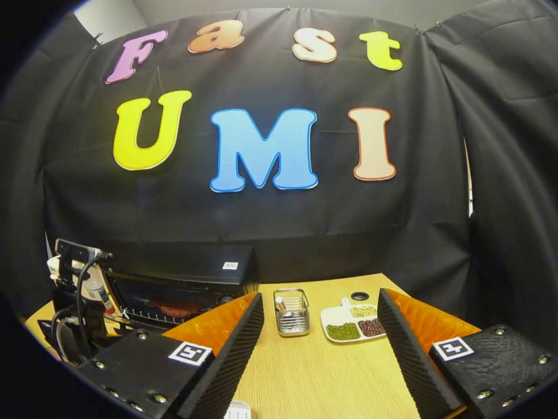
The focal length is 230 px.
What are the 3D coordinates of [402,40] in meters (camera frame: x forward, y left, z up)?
(0.636, -0.514, 0.876)

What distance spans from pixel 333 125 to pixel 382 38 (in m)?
0.587

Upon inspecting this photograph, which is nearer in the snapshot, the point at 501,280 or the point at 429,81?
the point at 501,280

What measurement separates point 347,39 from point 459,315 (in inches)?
54.55

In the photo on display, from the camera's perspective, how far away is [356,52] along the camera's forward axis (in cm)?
64.0

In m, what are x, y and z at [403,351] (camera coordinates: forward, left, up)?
(0.076, -0.055, -0.079)

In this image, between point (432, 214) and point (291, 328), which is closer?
point (291, 328)

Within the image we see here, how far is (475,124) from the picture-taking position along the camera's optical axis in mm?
538

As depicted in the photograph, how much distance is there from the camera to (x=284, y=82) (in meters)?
0.645

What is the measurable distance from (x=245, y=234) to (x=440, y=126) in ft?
2.705

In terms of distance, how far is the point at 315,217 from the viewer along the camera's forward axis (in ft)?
2.273

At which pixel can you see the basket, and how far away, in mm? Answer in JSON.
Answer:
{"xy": [292, 311], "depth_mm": 414}

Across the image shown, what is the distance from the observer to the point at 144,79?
2.024 ft

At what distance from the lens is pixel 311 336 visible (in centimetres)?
41.6

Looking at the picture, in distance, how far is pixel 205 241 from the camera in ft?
2.278

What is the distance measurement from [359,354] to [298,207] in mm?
490

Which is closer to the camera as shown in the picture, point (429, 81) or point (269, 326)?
point (269, 326)

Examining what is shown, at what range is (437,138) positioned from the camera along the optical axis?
0.646 metres

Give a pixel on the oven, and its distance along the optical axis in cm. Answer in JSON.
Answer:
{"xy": [183, 288], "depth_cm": 36.6}
